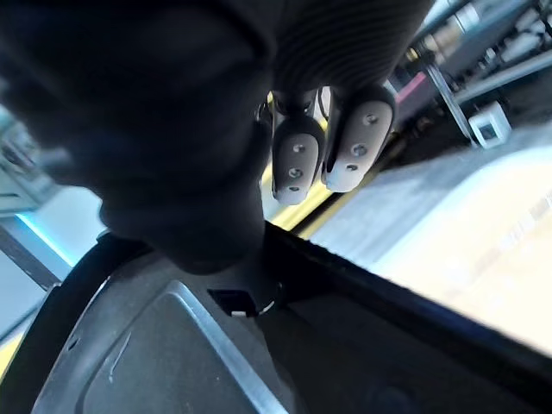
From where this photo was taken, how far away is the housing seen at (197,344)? Around 11.5 cm.
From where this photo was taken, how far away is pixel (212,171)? Around 6.0 cm.
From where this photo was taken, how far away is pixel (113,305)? Around 17.6 cm.
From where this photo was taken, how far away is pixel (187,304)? Around 13.3 cm.
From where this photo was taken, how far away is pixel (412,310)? Around 6.9 cm.
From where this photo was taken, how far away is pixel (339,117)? Around 8.9 cm.
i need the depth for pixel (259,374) 9.4 cm.
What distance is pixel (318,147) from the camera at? That's 9.6 cm.
